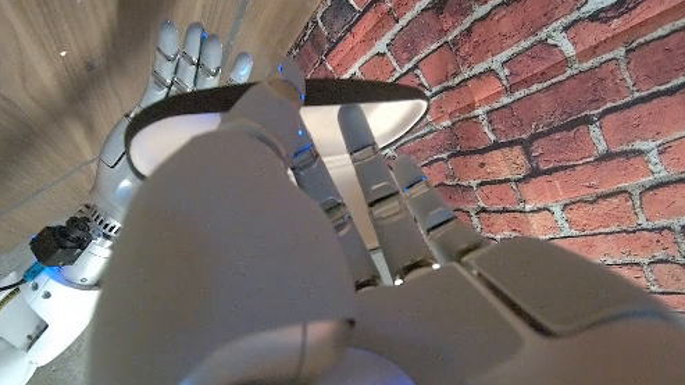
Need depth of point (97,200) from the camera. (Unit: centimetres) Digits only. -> 28
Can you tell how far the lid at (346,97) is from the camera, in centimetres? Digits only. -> 16
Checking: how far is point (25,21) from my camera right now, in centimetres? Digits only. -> 23
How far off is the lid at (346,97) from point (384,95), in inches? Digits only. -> 1
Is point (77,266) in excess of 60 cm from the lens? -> no
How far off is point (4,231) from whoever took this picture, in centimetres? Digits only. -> 49
